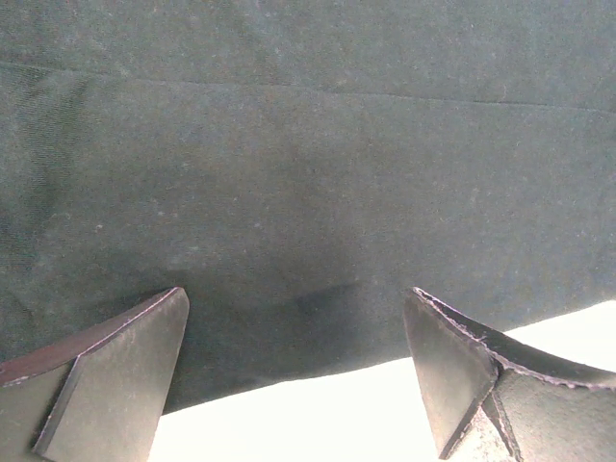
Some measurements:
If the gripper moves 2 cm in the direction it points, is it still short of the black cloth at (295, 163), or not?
yep

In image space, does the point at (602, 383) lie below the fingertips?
yep

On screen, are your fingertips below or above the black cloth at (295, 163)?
below

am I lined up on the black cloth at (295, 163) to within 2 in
yep

